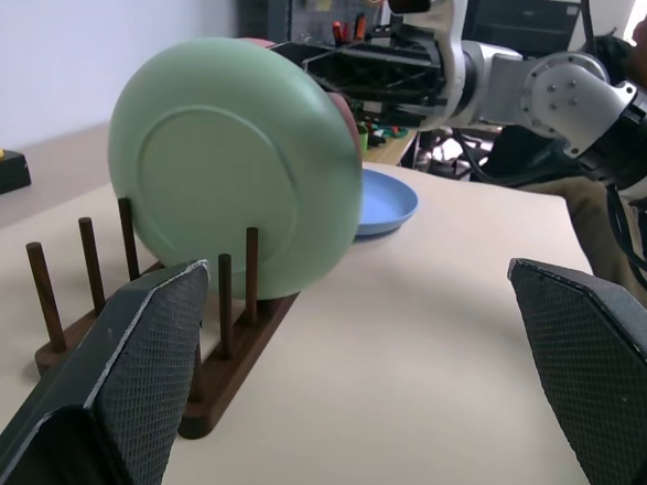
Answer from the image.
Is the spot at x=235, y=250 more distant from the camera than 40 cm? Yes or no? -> No
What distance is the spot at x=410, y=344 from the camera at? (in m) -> 0.344 m
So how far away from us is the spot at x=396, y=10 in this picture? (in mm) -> 269 mm
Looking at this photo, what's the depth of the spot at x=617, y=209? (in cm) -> 32.4 cm
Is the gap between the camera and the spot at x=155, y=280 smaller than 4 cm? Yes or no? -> No
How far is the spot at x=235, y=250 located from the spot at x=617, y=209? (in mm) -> 280 mm
